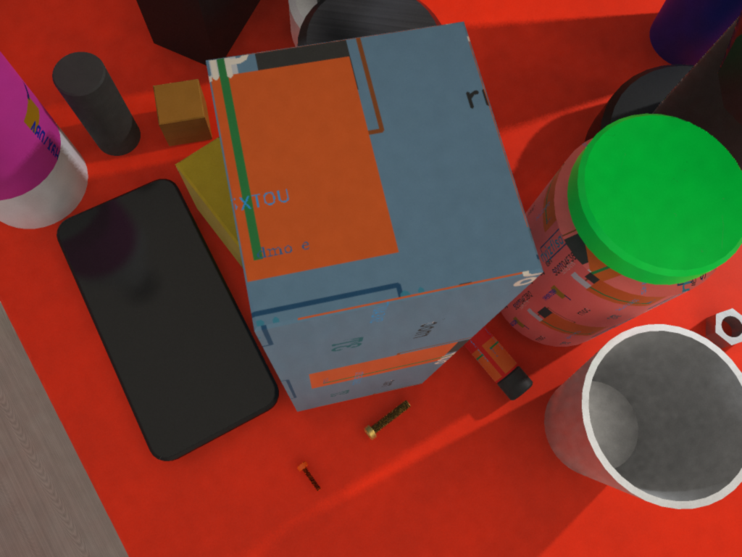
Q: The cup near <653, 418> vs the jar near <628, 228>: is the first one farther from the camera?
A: yep
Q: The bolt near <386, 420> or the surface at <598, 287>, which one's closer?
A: the surface at <598, 287>
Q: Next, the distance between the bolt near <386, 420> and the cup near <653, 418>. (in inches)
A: approximately 5.6 inches
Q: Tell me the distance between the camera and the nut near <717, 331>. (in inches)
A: approximately 14.2 inches
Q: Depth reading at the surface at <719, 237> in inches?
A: approximately 9.5 inches
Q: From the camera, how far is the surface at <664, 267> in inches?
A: approximately 9.3 inches
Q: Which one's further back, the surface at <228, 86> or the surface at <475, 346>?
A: the surface at <475, 346>
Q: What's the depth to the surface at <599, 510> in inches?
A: approximately 13.3 inches
